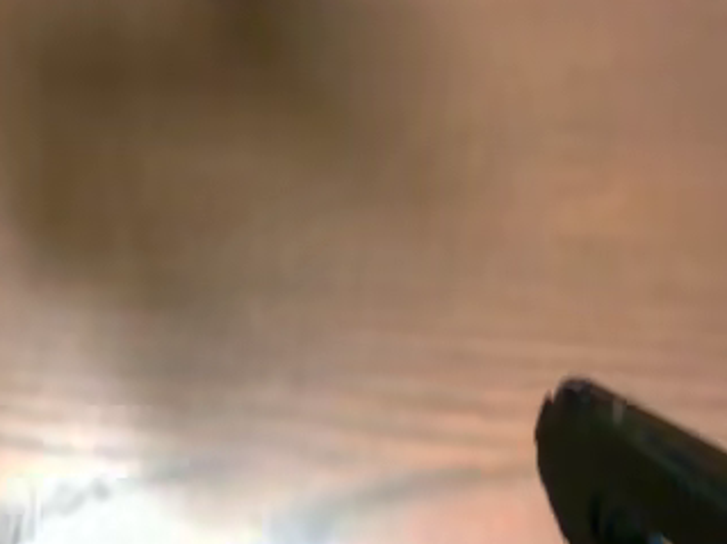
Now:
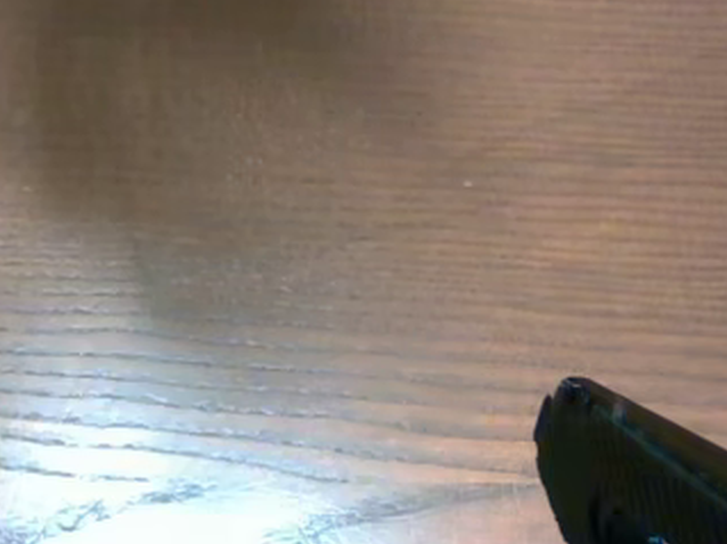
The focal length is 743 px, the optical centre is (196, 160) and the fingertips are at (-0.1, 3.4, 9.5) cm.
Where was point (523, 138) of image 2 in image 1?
[526, 109]
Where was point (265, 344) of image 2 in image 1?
[267, 320]
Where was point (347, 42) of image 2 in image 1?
[350, 14]
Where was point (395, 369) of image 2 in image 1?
[400, 344]
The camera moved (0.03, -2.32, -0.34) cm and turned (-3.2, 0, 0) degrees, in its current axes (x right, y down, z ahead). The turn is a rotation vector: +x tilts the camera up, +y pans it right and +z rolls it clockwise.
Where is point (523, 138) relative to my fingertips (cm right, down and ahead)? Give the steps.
Match in image 1: (526, 109)
Lens distortion: small
With the camera's turn undone = (526, 109) rotated by (3.2, 0, 0) degrees = (528, 67)
Parallax in y = 67 - 138 = -71 px
Pixels from centre = 67 - 160 = -93 px
Depth = (focal length · move down - pixels from centre · move ahead) / parallax = (743 · (-2.32) - (-93) · (-0.34)) / (-71) = (-1723.76 - 31.62) / (-71) = -1755.38 / (-71) = 24.7 cm
Right of the camera = (x - centre x) · depth / focal length = (523 - 196) · 24.7 / 743 = 10.9 cm
Down from the camera = (y - centre y) · depth / focal length = (138 - 160) · 24.7 / 743 = -0.7 cm
From the fingertips = (right, down, depth) - fingertips = (10.9, -0.7, 24.7) - (-0.1, 3.4, 9.5) = (11.0, -4.1, 15.2) cm
Would closing now pinch that exact spot? no
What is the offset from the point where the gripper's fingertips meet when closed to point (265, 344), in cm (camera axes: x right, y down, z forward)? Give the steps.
Match in image 1: (267, 320)
Lens distortion: small
With the camera's turn undone = (267, 320) rotated by (3.2, 0, 0) degrees = (266, 277)
Parallax in y = 277 - 344 = -67 px
Pixels from centre = 277 - 160 = 117 px
Depth = (focal length · move down - pixels from centre · move ahead) / parallax = (743 · (-2.32) - 117 · (-0.34)) / (-67) = (-1723.76 - (-39.78)) / (-67) = -1683.98 / (-67) = 25.1 cm
Right of the camera = (x - centre x) · depth / focal length = (265 - 196) · 25.1 / 743 = 2.3 cm
Down from the camera = (y - centre y) · depth / focal length = (344 - 160) · 25.1 / 743 = 6.2 cm
From the fingertips = (right, down, depth) - fingertips = (2.3, 6.2, 25.1) - (-0.1, 3.4, 9.5) = (2.4, 2.8, 15.6) cm
Would closing now pinch that exact spot? no
